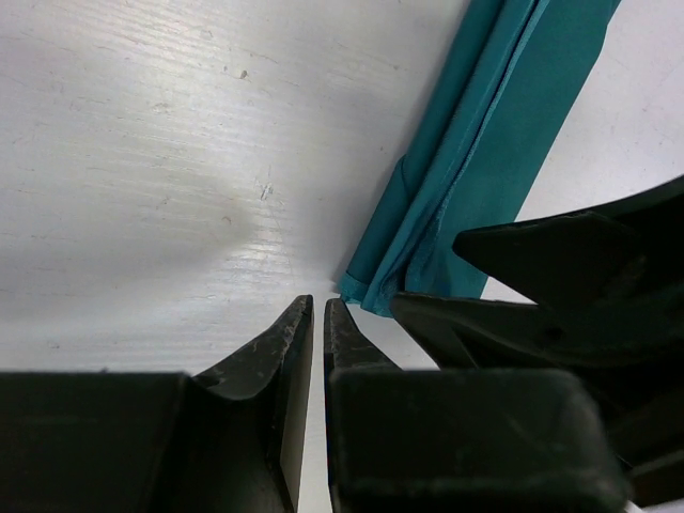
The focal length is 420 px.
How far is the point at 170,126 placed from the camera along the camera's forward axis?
0.486 feet

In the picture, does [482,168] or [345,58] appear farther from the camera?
[482,168]

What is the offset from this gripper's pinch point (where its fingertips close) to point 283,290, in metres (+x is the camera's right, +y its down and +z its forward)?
(-0.018, -0.003, 0.045)

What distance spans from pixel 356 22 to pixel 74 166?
11.8 centimetres

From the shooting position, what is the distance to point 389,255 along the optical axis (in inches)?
7.68

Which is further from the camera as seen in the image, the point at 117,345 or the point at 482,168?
the point at 482,168

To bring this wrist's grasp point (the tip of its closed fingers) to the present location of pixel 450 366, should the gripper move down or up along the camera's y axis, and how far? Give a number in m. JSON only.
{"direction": "down", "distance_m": 0.024}

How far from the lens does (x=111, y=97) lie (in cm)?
13.7

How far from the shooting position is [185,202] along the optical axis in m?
0.160

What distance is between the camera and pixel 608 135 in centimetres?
26.8

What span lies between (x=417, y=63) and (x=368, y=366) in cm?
15.1

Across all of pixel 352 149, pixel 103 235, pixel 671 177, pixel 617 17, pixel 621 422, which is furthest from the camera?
pixel 671 177

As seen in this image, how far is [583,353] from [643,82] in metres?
0.261

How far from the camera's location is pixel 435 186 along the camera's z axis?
0.620 ft

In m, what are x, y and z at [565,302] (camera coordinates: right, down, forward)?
(0.097, 0.018, 0.174)

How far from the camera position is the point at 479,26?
18.6cm

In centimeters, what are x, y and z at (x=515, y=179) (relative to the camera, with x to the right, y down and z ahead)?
(9.9, -4.4, 22.7)

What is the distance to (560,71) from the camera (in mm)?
214

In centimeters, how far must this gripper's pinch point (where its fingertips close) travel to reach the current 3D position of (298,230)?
5.0

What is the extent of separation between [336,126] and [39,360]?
14.7cm

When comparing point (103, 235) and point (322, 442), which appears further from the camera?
point (322, 442)

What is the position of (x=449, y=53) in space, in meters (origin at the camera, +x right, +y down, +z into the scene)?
(0.053, -0.095, 0.191)

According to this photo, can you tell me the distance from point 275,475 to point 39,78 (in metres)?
0.133

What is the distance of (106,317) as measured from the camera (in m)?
0.161

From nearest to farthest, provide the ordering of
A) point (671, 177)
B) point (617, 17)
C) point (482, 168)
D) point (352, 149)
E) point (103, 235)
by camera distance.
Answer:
point (103, 235) < point (352, 149) < point (482, 168) < point (617, 17) < point (671, 177)

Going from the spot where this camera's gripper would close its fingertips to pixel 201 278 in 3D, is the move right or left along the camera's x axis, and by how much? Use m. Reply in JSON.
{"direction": "left", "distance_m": 0.050}

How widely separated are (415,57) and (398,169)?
49 millimetres
